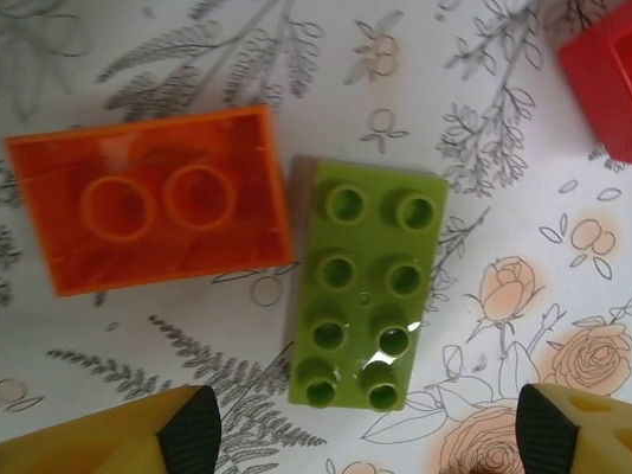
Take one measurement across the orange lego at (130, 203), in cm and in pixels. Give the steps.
Real span ≈ 4.8 cm
Opposite edges: (31, 218), (281, 182)
Span in pixels = √((281 − 31)² + (218 − 182)²) = 253 px
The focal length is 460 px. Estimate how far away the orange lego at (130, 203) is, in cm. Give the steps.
Distance = focal length × real span / span in pixels = 460 × 4.8 / 253 = 8.7 cm
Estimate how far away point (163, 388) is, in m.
0.12
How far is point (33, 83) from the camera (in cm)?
10.1
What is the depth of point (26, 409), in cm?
12.3
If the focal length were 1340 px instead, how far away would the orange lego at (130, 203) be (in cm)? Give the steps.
Distance = focal length × real span / span in pixels = 1340 × 4.8 / 253 = 25.4 cm
